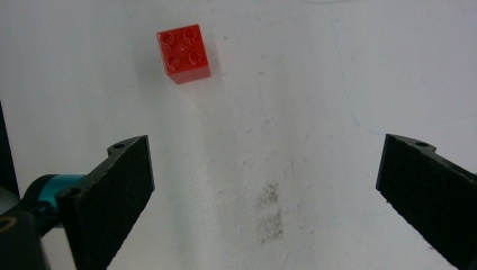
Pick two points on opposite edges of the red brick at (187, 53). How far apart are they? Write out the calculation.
True size ≈ 3.1 cm
Edges: (162, 59), (205, 50)
Apparent size = √((205 - 162)² + (59 - 50)²) = 44 px
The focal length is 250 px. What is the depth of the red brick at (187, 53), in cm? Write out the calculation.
Distance from the camera = focal length × true size / apparent size = 250 × 3.1 / 44 = 17.6 cm
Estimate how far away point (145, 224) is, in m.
0.21
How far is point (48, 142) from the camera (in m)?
0.21
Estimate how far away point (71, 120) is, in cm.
20.9
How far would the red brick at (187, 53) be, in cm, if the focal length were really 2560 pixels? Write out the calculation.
Distance from the camera = focal length × true size / apparent size = 2560 × 3.1 / 44 = 180.4 cm
